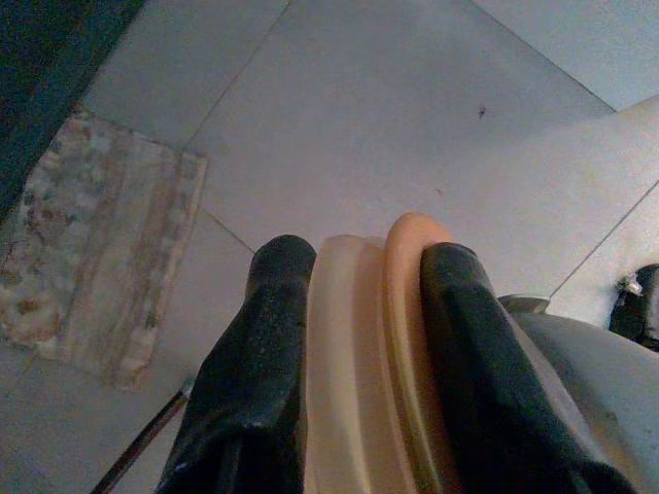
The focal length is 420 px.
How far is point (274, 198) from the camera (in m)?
0.671
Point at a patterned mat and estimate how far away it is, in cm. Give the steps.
Location: (93, 236)
Endpoints: (51, 359), (133, 130)
Size in the image = √((133 - 51)² + (359 - 130)²) = 243 px
True size ≈ 42.8 cm
Depth = focal length · true size / size in the image = 420 · 42.8 / 243 = 74.0 cm
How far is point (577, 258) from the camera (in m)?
0.602
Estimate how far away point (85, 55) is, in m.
0.671
